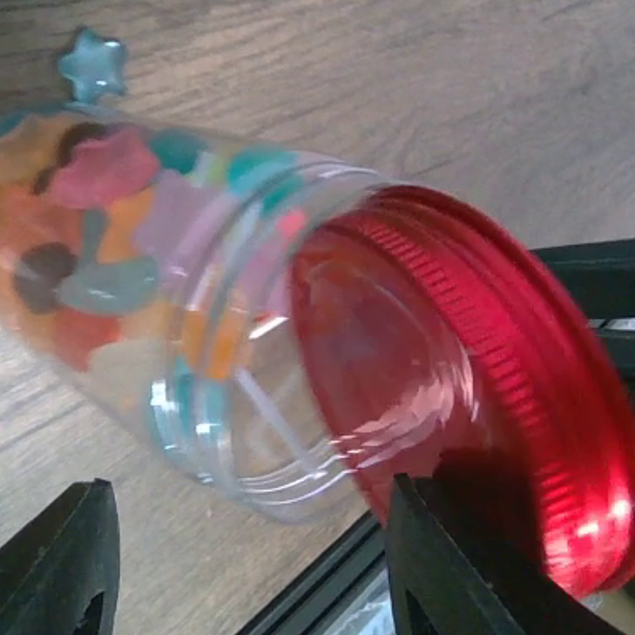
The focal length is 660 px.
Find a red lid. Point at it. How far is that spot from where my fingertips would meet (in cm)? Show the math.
Where the fingertips would meet: at (254, 517), depth ≈ 9.5 cm
Red lid: at (458, 370), depth ≈ 8.3 cm
Ahead = object depth - fingertip depth = 8.3 - 9.5 = -1.2 cm
Right of the fingertips ≈ 2.6 cm
Down from the fingertips ≈ -2.3 cm
Total distance = sqrt(ahead^2 + right^2 + down^2) = sqrt((-1.2)^2 + 2.6^2 + (-2.3)^2) = 3.7 cm
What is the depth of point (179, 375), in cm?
10.7
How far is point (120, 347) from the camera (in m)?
0.115
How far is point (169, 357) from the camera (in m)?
0.108
